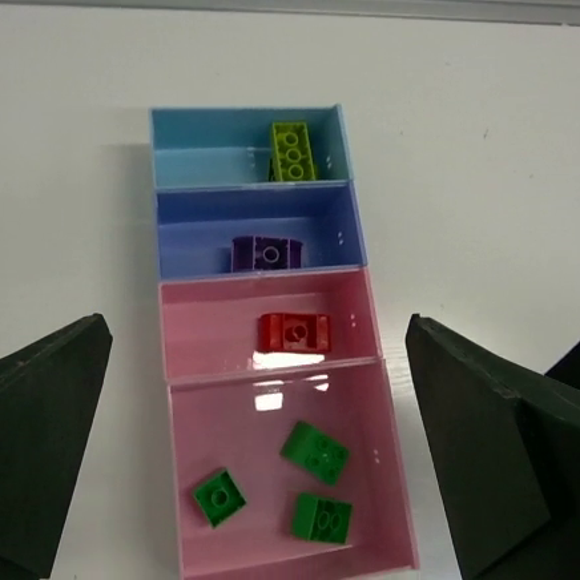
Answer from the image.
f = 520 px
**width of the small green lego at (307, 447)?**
3.0 cm.

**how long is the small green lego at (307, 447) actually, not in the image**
4.9 cm.

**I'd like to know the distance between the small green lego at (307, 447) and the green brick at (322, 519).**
5.5 cm.

